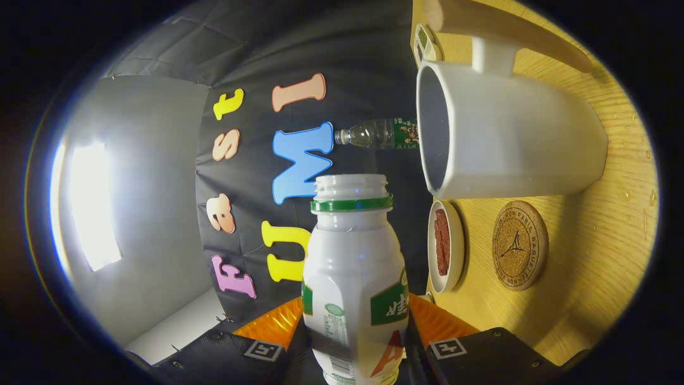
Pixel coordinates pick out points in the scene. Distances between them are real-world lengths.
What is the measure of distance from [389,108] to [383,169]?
26.8 centimetres

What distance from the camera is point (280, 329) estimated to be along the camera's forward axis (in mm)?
78

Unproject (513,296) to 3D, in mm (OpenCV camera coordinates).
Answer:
(129, 88, 96)

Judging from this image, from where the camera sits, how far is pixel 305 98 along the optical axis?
0.794 metres

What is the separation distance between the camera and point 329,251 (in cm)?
8.7

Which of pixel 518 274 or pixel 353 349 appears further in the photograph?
pixel 518 274

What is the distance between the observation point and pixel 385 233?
0.301 feet

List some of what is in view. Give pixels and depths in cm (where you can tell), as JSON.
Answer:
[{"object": "uncapped juice bottle", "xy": [354, 279], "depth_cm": 7.9}, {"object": "white cup", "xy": [506, 140]}]

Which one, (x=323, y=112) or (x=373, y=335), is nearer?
(x=373, y=335)

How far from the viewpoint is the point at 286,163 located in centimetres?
82.0

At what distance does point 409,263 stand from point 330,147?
561mm

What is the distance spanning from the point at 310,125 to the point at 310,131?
2.8 cm

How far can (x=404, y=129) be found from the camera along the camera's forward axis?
296 millimetres

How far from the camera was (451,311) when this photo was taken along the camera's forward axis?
9.19 inches

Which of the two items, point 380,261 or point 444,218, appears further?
point 444,218

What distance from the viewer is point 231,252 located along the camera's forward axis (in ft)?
3.059

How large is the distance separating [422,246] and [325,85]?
81.7 centimetres

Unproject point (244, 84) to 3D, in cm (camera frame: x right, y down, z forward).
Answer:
(-54.3, -69.1, 89.8)
